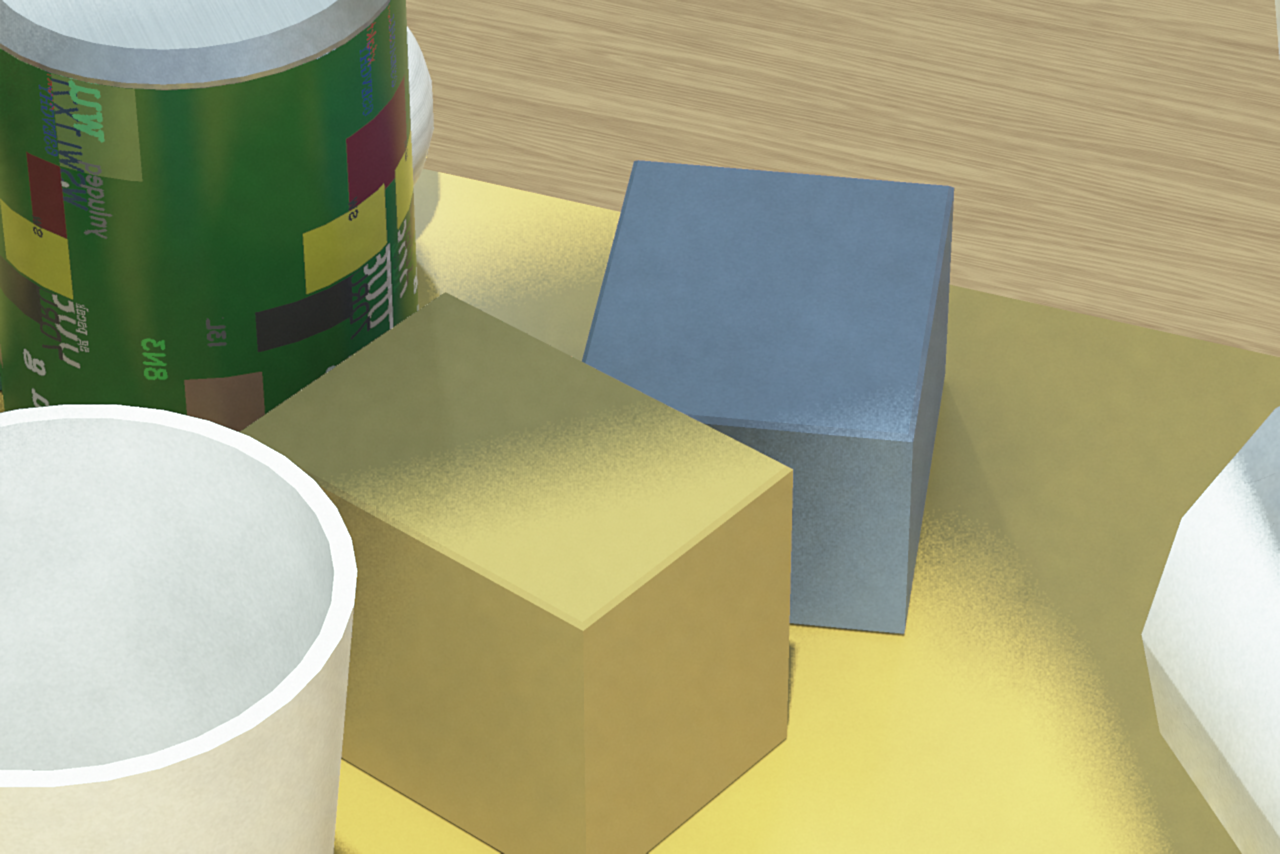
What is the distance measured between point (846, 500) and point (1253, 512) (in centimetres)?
18.5

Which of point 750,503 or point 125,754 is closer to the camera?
point 125,754

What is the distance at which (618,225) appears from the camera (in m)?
0.803

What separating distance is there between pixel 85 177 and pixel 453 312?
0.214 ft

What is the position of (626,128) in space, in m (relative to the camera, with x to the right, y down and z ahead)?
(-0.007, -0.151, 2.300)

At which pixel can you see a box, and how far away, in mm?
[545,585], 701 mm

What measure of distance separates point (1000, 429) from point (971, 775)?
9.4cm

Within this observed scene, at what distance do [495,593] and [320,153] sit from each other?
0.087 meters

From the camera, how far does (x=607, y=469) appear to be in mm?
724

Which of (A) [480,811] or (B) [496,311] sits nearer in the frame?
(A) [480,811]

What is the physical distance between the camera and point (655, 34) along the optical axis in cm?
236.8

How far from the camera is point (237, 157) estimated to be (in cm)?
73.7

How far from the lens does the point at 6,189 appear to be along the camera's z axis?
2.480ft

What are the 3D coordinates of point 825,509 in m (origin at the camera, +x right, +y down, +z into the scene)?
(0.031, 0.014, 0.766)

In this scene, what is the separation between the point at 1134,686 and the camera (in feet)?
2.530

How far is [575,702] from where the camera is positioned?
70.4 centimetres

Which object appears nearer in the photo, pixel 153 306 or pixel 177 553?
pixel 177 553

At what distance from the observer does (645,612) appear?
0.706m
